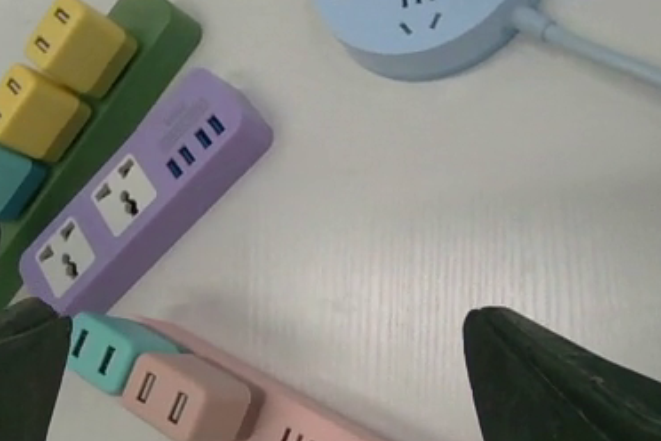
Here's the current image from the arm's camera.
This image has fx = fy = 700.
Pulling the yellow plug near (x=79, y=47) to centre it in the picture: is the trailing edge its right or left side?
left
With scissors working up from the picture's bottom, which of the yellow plug near (x=79, y=47) or the teal plug near (x=107, y=344) do they reach first?
the teal plug
One statement says the yellow plug near (x=79, y=47) is right of the image centre; another says it is left. Which should be accepted, the second or the first?
the second
